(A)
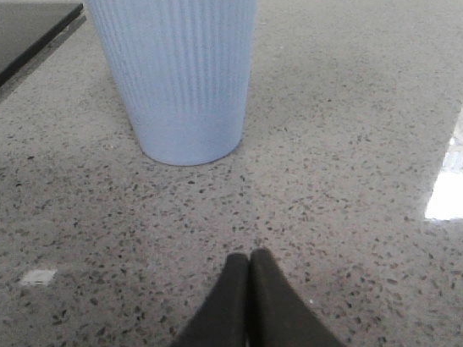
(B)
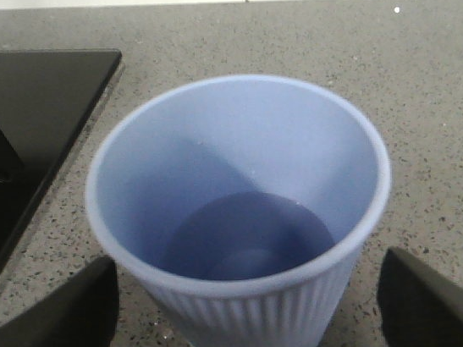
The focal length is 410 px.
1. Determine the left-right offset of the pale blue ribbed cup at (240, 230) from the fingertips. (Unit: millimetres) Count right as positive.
-4
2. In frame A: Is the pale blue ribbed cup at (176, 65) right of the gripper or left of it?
left
